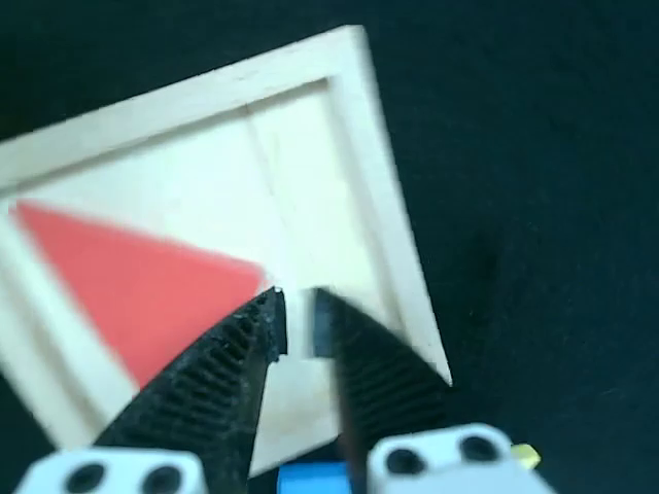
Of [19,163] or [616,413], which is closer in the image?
[19,163]

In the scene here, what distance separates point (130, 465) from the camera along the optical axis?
0.073 metres

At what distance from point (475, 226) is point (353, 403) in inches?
3.55

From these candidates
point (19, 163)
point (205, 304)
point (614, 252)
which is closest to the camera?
point (19, 163)

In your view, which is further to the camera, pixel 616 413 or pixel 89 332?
pixel 616 413

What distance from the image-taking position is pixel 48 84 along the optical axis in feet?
0.404

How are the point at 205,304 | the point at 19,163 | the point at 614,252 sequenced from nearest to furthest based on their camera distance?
the point at 19,163 → the point at 205,304 → the point at 614,252

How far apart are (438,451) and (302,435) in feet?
0.310

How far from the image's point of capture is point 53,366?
0.456 ft

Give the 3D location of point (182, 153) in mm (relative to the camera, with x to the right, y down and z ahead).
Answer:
(-39, -24, 131)

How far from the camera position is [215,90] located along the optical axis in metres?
0.127

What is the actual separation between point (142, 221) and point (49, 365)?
5.2 centimetres

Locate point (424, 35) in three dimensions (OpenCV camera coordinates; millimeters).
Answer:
(30, -61, 139)

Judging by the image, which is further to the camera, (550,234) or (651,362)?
(651,362)

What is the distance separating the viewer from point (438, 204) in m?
0.154

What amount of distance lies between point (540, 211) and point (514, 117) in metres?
0.034

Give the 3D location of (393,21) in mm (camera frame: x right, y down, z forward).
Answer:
(20, -63, 136)

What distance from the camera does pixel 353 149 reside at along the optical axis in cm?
14.0

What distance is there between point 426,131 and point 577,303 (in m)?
0.090

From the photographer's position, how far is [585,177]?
6.41 inches

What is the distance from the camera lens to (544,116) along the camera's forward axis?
0.154 meters

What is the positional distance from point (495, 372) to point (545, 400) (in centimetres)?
2.8

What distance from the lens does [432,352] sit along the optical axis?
6.39 inches
